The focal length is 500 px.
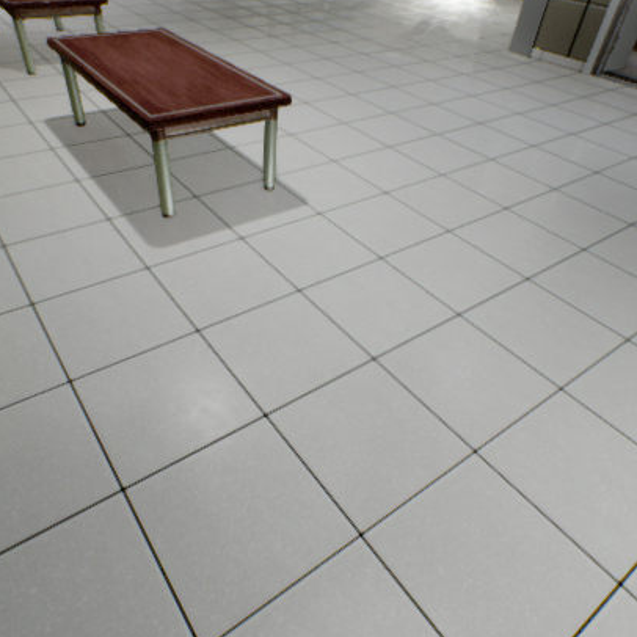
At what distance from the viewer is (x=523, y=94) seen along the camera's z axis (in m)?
4.75

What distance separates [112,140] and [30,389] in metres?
2.18

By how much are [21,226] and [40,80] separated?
7.76 feet

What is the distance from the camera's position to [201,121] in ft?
7.95

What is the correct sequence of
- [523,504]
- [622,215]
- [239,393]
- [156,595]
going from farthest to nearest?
[622,215] → [239,393] → [523,504] → [156,595]

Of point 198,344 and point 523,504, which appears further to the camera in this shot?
point 198,344

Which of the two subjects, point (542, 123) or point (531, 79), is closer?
point (542, 123)

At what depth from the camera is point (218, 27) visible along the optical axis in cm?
591

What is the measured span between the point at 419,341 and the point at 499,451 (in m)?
0.54

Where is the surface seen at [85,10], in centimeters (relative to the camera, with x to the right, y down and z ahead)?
(-196, -258, 411)

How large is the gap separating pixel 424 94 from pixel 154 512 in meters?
4.26

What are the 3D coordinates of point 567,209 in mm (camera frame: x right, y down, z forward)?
(1478, -650, 3060)

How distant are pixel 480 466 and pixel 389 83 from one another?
4059 mm

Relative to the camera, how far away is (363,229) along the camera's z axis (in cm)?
269

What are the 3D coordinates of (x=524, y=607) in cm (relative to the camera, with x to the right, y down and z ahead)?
(53, 75, 133)

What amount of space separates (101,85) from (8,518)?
2.13 meters

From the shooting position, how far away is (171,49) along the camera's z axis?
123 inches

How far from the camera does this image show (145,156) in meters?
3.15

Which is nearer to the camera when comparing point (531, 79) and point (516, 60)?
point (531, 79)

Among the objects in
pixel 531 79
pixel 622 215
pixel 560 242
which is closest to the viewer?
pixel 560 242

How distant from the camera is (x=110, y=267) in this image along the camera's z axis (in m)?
2.26

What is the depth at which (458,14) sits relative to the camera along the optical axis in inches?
298

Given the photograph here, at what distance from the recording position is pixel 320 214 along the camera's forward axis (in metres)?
2.78
